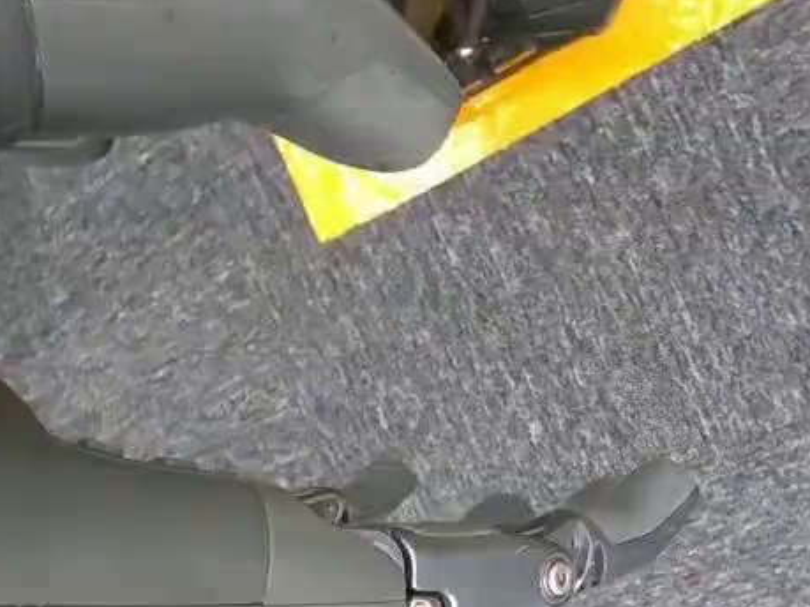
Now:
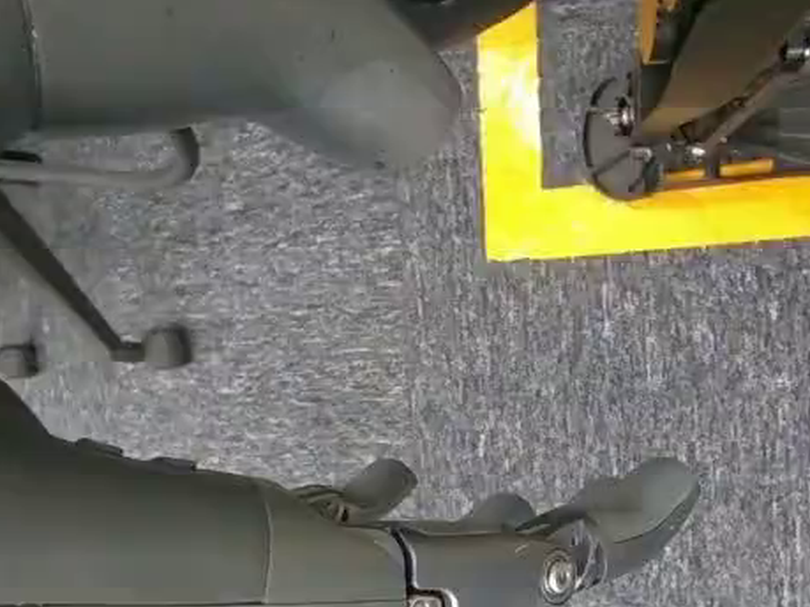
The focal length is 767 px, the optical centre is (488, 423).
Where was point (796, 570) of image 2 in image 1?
[704, 396]
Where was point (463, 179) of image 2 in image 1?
[270, 179]
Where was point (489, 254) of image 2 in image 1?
[321, 237]
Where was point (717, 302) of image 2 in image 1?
[538, 190]
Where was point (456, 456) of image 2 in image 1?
[362, 438]
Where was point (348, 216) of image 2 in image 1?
[175, 259]
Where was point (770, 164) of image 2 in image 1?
[534, 49]
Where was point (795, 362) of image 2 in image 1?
[625, 212]
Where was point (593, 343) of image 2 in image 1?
[446, 274]
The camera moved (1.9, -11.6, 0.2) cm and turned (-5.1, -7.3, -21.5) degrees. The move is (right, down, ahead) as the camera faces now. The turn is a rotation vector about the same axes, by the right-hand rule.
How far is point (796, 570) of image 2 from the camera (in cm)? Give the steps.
In image 1: (704, 396)
Lens distortion: small
With the camera's turn undone = (704, 396) rotated by (5.1, 7.3, 21.5) degrees = (820, 430)
Disparity in y = 430 - 570 = -140 px
Pixels from centre = 430 - 423 = 7 px
Depth = (focal length · move down - pixels from centre · move ahead) / disparity = (767 · (-11.6) - 7 · 0.2) / (-140) = (-8897.2 - 1.4) / (-140) = -8898.6 / (-140) = 63.6 cm
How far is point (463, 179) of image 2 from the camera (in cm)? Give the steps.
In image 1: (270, 179)
Lens distortion: small
With the camera's turn undone = (270, 179) rotated by (5.1, 7.3, 21.5) degrees = (482, 62)
Disparity in y = 62 - 179 = -117 px
Pixels from centre = 62 - 423 = -361 px
Depth = (focal length · move down - pixels from centre · move ahead) / disparity = (767 · (-11.6) - (-361) · 0.2) / (-117) = (-8897.2 - (-72.2)) / (-117) = -8825 / (-117) = 75.4 cm
